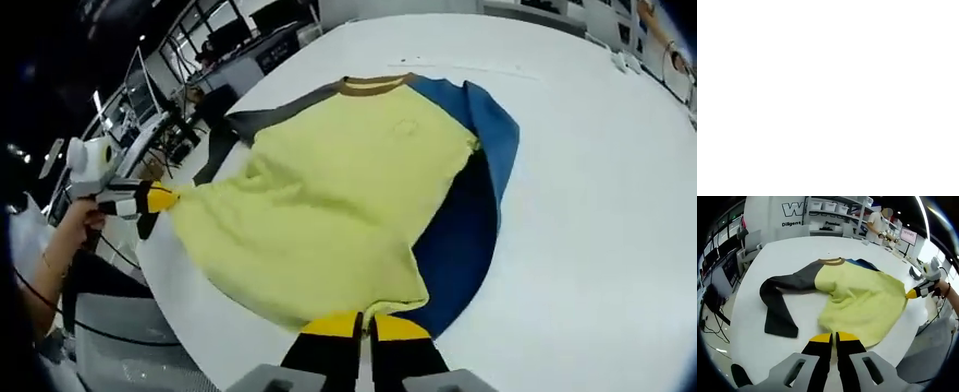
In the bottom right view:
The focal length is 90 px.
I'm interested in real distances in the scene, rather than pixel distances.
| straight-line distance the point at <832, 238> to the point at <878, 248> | 0.63m |
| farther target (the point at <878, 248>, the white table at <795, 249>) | the point at <878, 248> |
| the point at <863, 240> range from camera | 0.96m |
